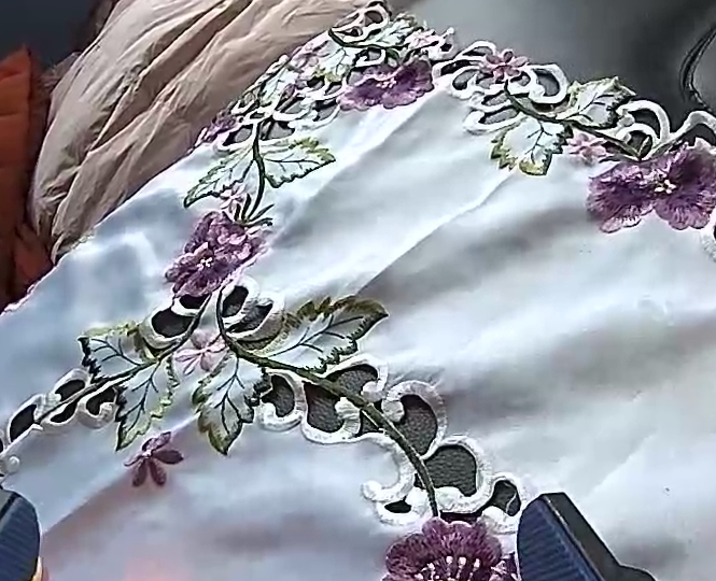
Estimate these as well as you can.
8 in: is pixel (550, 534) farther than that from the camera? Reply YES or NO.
NO

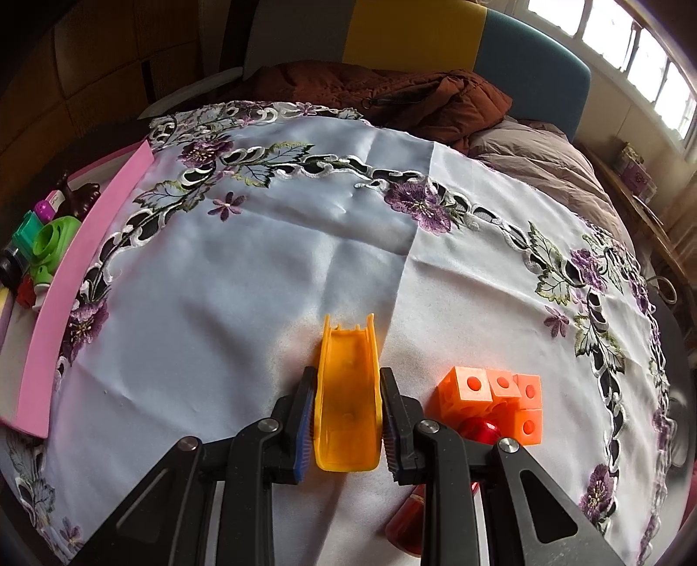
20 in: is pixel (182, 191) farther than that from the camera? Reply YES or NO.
NO

